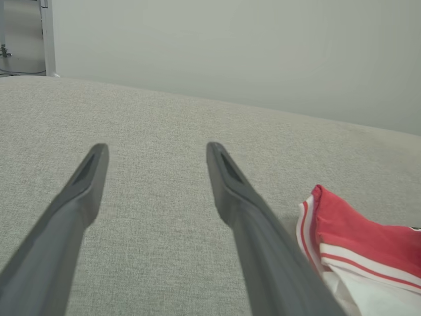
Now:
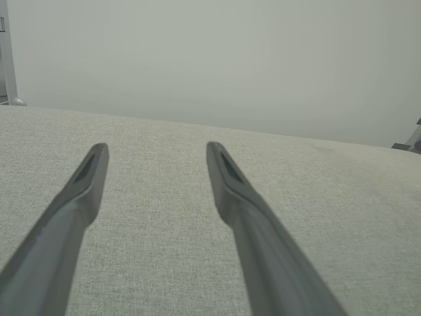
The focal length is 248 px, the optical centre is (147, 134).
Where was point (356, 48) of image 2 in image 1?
[396, 34]
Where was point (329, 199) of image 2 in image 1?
[363, 174]
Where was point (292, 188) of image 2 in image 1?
[327, 161]
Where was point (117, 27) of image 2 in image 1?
[157, 4]
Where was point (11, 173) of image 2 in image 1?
[73, 133]
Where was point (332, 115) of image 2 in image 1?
[365, 102]
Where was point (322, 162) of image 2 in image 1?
[356, 142]
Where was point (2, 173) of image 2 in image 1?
[65, 132]
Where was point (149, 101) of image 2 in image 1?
[182, 80]
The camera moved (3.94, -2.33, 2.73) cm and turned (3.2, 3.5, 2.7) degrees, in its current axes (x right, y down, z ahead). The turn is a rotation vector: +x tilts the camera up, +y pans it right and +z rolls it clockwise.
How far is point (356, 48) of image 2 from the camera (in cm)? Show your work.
In image 1: (396, 34)
Lens distortion: too large to triangulate
Depth by eye ≈ 53.6 cm
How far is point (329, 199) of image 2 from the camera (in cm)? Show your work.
In image 1: (363, 174)
Lens distortion: too large to triangulate
Depth by eye ≈ 30.2 cm
